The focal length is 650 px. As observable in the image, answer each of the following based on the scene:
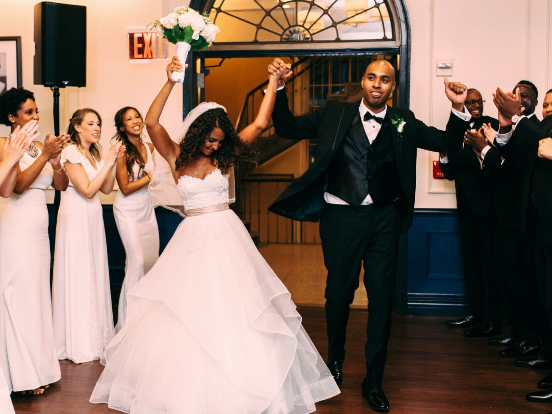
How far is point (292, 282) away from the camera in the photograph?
745 cm

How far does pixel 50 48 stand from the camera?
526 cm

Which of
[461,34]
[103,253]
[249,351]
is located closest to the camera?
[249,351]

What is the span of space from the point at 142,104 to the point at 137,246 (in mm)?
1759

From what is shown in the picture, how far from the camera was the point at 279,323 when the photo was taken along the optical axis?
3.43 metres

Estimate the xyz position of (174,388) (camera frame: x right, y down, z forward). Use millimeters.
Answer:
(-504, 901, 3217)

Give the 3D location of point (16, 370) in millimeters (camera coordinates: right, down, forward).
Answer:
(-1507, 951, 3704)

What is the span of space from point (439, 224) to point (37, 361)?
3690 millimetres

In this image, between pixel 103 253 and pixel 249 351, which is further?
pixel 103 253

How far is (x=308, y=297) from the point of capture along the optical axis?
264 inches

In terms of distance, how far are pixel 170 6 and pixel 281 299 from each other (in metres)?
3.66

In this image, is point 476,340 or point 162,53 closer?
point 476,340

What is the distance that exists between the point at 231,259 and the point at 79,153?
1.83 meters

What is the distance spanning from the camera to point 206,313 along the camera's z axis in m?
3.32

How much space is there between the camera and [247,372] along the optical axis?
3227 mm

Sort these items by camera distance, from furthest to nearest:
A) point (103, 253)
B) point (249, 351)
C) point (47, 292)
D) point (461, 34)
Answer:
point (461, 34)
point (103, 253)
point (47, 292)
point (249, 351)

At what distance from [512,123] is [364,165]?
0.98 m

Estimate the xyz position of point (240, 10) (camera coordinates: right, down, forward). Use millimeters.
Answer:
(-332, -1839, 6087)

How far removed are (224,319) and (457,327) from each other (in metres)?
2.91

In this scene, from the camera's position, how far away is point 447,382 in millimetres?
4148

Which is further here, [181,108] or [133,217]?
[181,108]

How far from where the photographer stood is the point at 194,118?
145 inches

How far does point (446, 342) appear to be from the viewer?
5.08 metres
